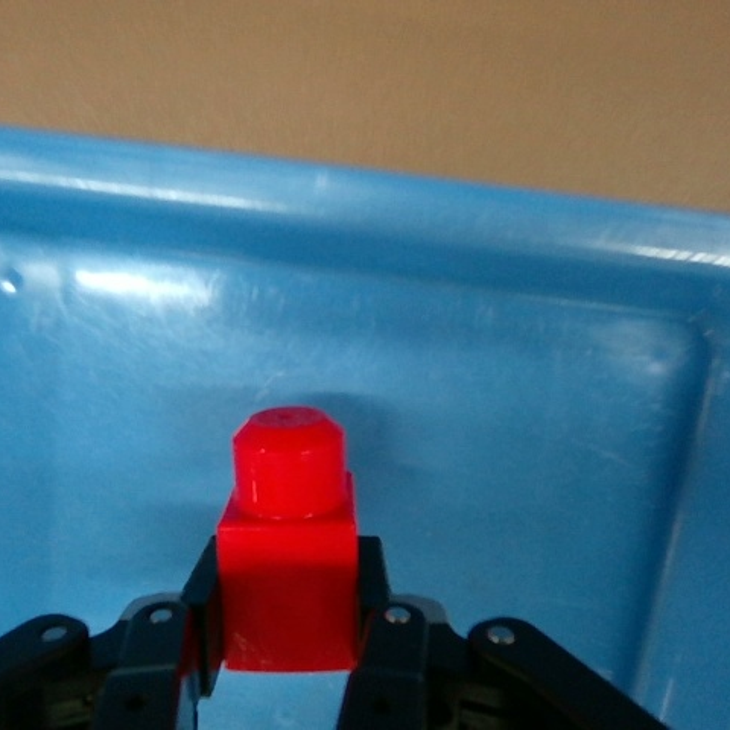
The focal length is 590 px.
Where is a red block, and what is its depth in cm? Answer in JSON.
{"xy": [286, 531], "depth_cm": 13.0}
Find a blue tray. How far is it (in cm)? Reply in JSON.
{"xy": [566, 380], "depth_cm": 16.9}
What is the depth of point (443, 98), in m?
0.158
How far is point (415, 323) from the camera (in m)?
0.167
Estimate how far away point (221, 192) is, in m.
0.135
